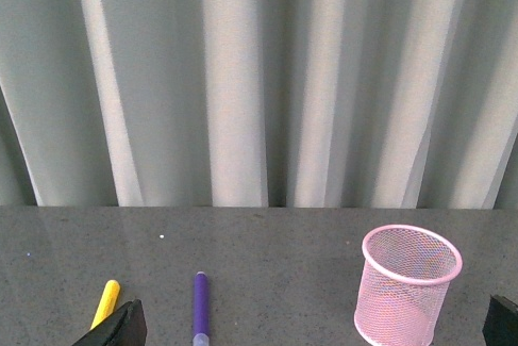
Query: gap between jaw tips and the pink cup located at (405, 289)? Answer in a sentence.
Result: The separation between the fingertips and the pink cup located at (405, 289) measures 287 mm.
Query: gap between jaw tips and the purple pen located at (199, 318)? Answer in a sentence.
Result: The separation between the fingertips and the purple pen located at (199, 318) measures 352 mm.
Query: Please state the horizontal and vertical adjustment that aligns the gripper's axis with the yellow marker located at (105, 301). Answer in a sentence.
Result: The sideways and vertical offset from the gripper's axis to the yellow marker located at (105, 301) is 182 mm left and 226 mm down.
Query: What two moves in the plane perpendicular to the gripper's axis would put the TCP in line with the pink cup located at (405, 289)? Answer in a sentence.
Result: The alignment correction needed for the pink cup located at (405, 289) in the gripper's frame is 109 mm right and 160 mm down.
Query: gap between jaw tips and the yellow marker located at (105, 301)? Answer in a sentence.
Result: The separation between the fingertips and the yellow marker located at (105, 301) measures 399 mm.
